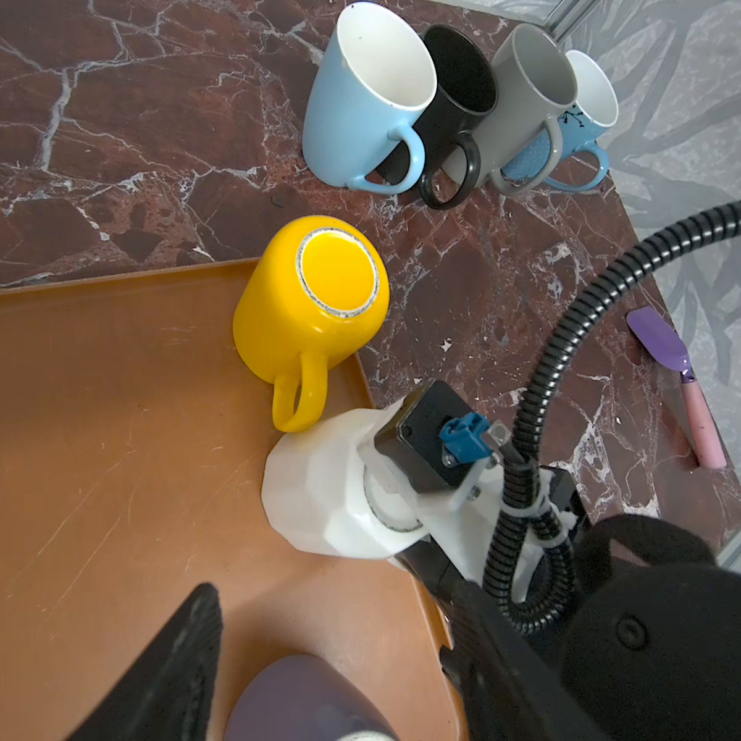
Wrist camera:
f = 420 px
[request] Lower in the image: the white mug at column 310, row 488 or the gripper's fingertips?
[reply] The gripper's fingertips.
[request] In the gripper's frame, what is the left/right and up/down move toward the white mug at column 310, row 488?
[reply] Left 12 mm, down 66 mm.
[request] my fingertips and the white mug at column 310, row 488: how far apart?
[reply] 131 mm.
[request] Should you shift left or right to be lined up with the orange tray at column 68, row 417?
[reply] Left.
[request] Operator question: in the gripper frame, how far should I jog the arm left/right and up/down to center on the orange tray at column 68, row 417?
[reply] Left 158 mm, down 48 mm.
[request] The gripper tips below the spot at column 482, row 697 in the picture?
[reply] No.
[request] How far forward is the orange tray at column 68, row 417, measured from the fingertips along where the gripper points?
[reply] 151 mm.
